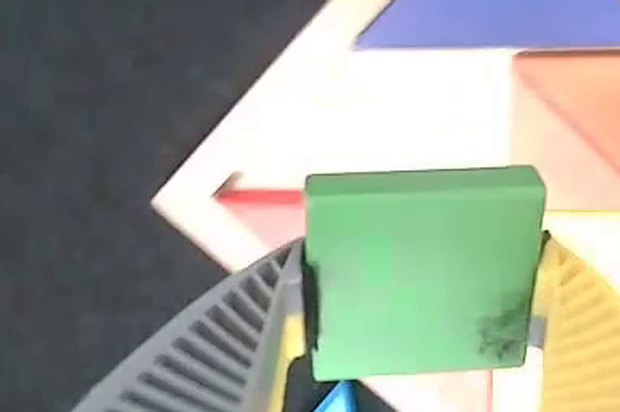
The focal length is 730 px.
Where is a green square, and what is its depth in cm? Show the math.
Position in the image: (424, 258)
Edge pixels: (314, 278), (536, 267)
Size in the image = √((536 - 314)² + (278 - 267)²) = 222 px
Physical size ≈ 3.6 cm
Distance = focal length × physical size / size in the image = 730 × 3.6 / 222 = 11.8 cm
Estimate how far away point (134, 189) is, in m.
0.19
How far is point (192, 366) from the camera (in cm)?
9.4
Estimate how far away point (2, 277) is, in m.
0.20
